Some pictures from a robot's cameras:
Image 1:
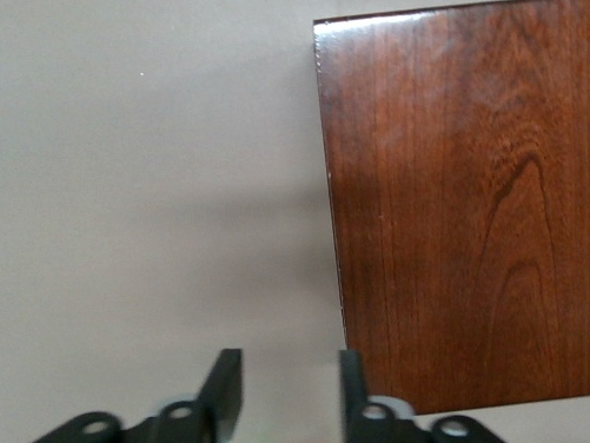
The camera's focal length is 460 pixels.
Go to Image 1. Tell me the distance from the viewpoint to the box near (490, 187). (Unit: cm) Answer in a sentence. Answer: The box near (490, 187) appears at a camera distance of 34.9 cm.
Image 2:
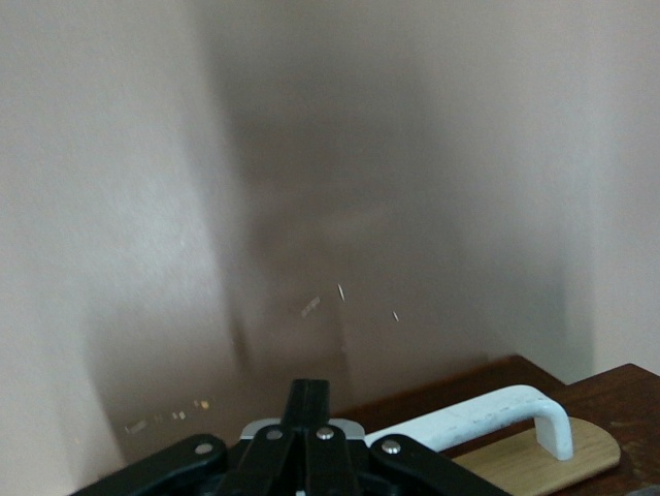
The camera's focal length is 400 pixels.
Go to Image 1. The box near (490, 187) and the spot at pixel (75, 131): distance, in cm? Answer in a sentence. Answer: Between the box near (490, 187) and the spot at pixel (75, 131), the distance is 47.0 cm.
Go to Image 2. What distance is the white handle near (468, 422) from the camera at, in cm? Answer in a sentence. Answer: Seen from the camera, the white handle near (468, 422) lies at a depth of 16.9 cm.
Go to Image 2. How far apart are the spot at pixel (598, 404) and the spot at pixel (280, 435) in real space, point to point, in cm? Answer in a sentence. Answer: The vector from the spot at pixel (598, 404) to the spot at pixel (280, 435) has a length of 20.3 cm.
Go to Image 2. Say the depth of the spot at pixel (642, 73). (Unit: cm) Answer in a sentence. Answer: The picture puts the spot at pixel (642, 73) at a depth of 30.7 cm.
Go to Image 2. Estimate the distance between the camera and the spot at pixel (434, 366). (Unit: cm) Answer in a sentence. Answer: Looking through the camera, the spot at pixel (434, 366) is about 31.6 cm away.
